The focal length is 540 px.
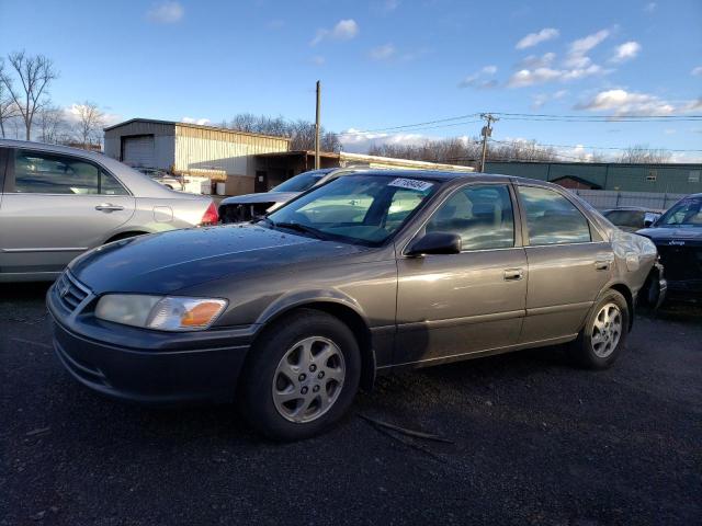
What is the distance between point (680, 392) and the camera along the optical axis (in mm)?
4199

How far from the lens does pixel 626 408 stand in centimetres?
382

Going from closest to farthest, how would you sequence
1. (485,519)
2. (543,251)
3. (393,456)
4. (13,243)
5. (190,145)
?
(485,519)
(393,456)
(543,251)
(13,243)
(190,145)

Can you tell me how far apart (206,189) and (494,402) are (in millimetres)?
30011

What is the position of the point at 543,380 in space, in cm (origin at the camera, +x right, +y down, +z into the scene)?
(152, 93, 426)

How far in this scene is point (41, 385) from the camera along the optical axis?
11.2 feet

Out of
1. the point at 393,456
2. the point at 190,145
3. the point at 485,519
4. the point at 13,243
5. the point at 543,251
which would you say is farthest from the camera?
the point at 190,145

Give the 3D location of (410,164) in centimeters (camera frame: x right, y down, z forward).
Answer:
(369, -606, 3338)

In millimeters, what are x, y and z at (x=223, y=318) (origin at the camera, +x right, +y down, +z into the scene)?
(-629, 273, 2662)

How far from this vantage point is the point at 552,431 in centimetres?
335

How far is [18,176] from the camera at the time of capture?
5176 millimetres

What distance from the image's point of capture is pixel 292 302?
282 cm

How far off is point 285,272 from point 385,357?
848mm

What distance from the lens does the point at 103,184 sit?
5.57m

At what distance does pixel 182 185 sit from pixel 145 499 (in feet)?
81.1

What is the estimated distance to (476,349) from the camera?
12.2ft

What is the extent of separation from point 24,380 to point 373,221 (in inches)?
97.2

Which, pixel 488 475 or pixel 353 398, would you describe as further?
pixel 353 398

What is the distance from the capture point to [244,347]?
8.89ft

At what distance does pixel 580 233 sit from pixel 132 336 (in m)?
3.49

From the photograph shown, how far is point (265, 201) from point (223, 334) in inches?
241

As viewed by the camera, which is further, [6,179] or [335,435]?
[6,179]

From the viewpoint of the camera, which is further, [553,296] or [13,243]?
[13,243]
